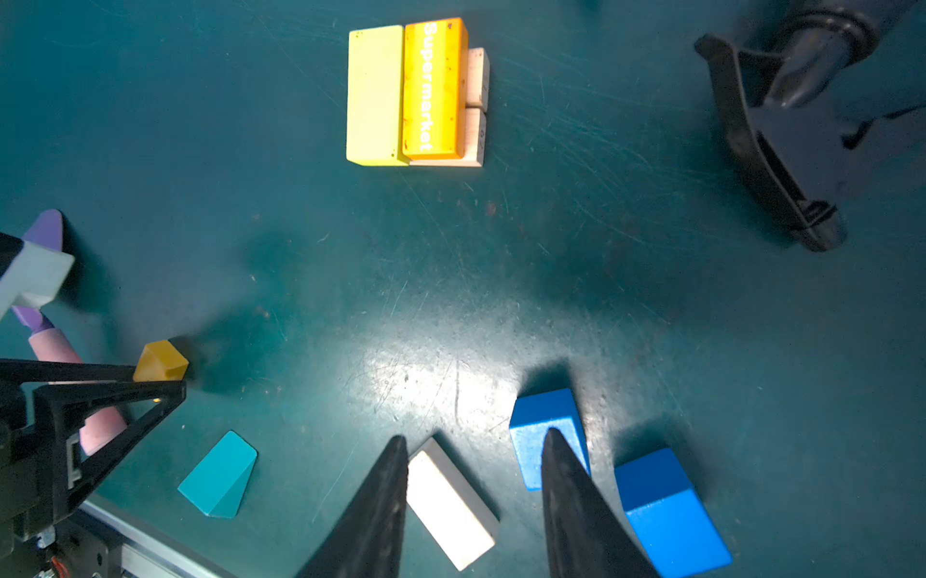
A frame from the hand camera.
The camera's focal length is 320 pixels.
how far to strafe and how far to raise or lower to aim at the tan block near (474, 131)
A. right by 7 mm; up by 70 mm
B. right by 7 mm; down by 70 mm
Answer:
A. right by 7 mm; up by 70 mm
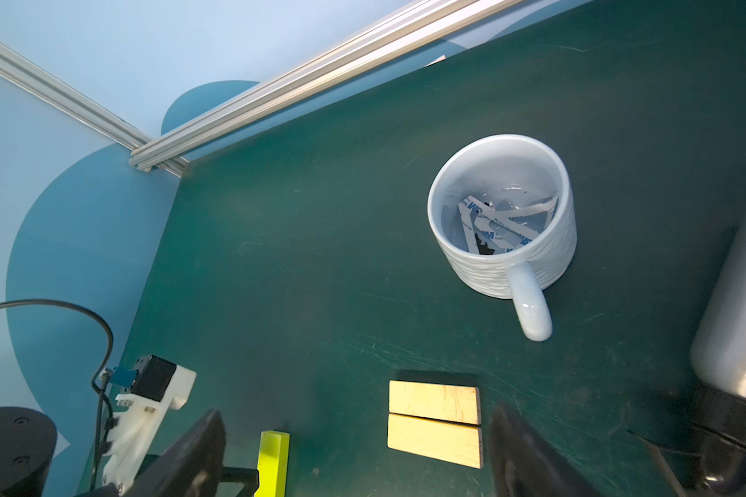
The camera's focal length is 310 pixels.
how far to strafe and how far to raise or lower to aim at the white mug
A. right by 126 mm; down by 38 mm
B. left by 126 mm; up by 38 mm
C. left by 126 mm; down by 38 mm
D. right by 126 mm; up by 38 mm
Answer:
D. right by 126 mm; up by 38 mm
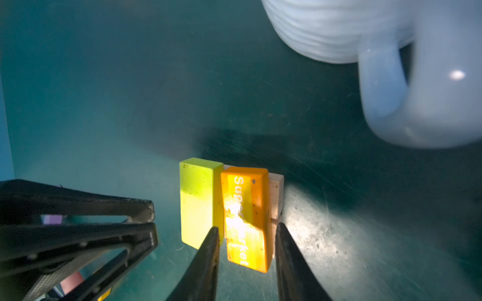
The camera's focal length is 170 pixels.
how far to strafe and how far to raise or lower to aim at the yellow-green bar near (201, 196)
A. right by 27 mm; up by 1 mm
B. left by 27 mm; up by 1 mm
Answer:
B. left by 27 mm; up by 1 mm
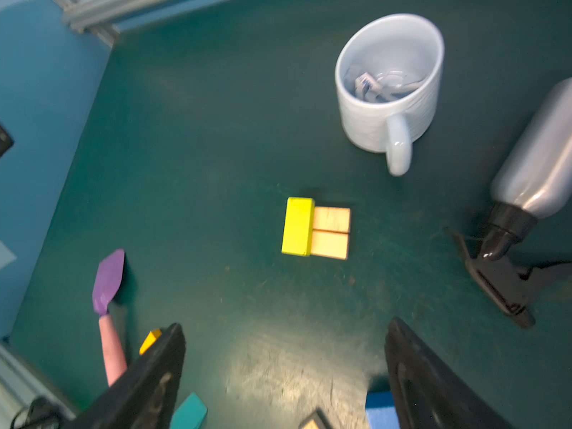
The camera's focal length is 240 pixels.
how far to strafe and how far to raise or lower to aim at the white mug
A. left by 126 mm; up by 108 mm
B. right by 126 mm; down by 108 mm
C. right by 126 mm; up by 108 mm
D. left by 126 mm; down by 108 mm
Answer:
C. right by 126 mm; up by 108 mm
